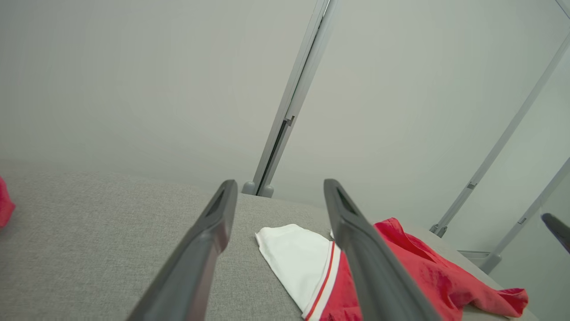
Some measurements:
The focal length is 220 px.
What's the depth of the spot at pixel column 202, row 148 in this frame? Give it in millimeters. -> It's roughly 689 millimeters from the lens.
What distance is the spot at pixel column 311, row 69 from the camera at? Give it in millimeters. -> Roughly 666 millimeters from the viewpoint.
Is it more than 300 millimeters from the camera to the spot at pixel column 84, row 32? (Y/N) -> Y.
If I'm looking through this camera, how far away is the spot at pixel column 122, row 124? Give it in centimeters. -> Close to 59.8 centimeters.
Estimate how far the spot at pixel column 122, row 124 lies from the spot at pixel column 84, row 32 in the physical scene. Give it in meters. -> My estimate is 0.228 meters.
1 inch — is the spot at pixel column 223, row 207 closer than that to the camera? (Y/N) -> N.
